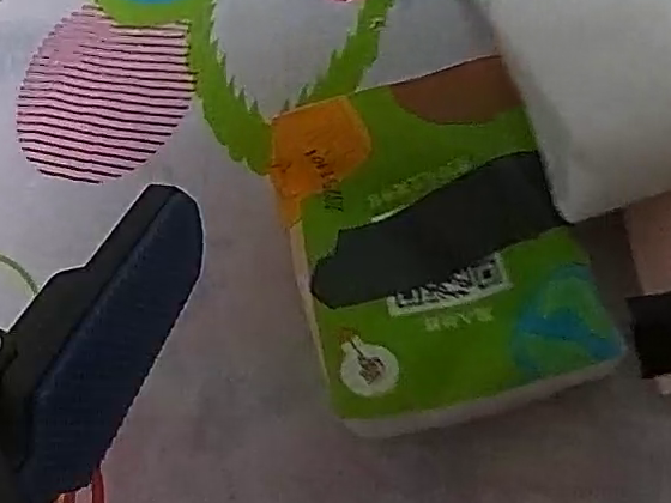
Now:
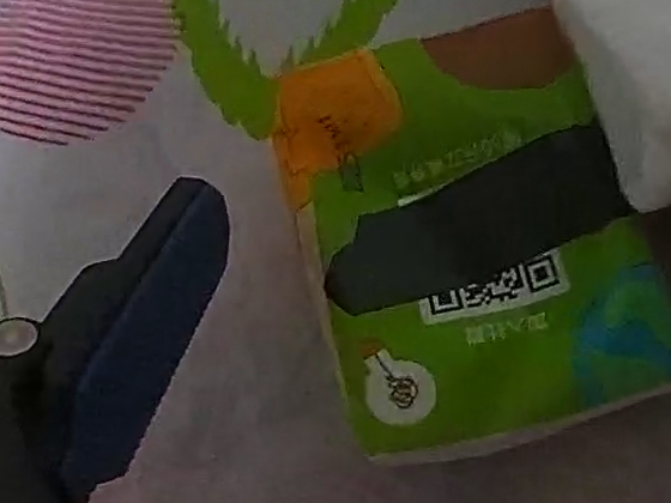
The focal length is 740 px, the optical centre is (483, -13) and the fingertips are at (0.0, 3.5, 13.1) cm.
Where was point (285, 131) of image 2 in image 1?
[280, 164]
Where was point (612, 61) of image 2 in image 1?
[546, 99]
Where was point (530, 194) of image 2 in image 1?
[478, 209]
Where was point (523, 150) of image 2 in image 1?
[472, 173]
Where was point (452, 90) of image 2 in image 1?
[415, 126]
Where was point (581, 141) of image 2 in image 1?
[521, 165]
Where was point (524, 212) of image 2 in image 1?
[474, 224]
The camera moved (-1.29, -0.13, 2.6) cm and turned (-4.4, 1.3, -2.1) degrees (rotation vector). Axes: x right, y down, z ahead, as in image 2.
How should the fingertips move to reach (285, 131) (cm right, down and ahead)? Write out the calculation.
Same point in image 1: (280, 164)
Lens distortion: too large to triangulate
Depth by eye ≈ 12.8 cm
Right of the camera ≈ -3.6 cm
Down from the camera ≈ 2.6 cm
Offset = (right, down, depth) - fingertips = (-3.6, 2.6, 12.8) - (0.0, 3.5, 13.1) = (-3.6, -0.9, -0.3) cm
Is that point where the fingertips would close? maybe
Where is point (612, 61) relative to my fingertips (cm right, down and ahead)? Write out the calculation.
Same point in image 1: (546, 99)
Lens distortion: small
With the camera's turn undone = (546, 99) rotated by (4.4, -1.3, 2.1) degrees = (526, 43)
Parallax in x = 526 - 612 = -86 px
Pixels from centre = 526 - 483 = 43 px
Depth = (focal length · move right - pixels from centre · move ahead) / parallax = (740 · (-1.29) - 43 · 2.6) / (-86) = (-954.6 - 111.8) / (-86) = -1066.4 / (-86) = 12.4 cm
Right of the camera = (x - centre x) · depth / focal length = (612 - 483) · 12.4 / 740 = 2.2 cm
Down from the camera = (y - centre y) · depth / focal length = (61 - (-13)) · 12.4 / 740 = 1.2 cm
Offset = (right, down, depth) - fingertips = (2.2, 1.2, 12.4) - (0.0, 3.5, 13.1) = (2.2, -2.3, -0.7) cm
Is that point where the fingertips would close? no
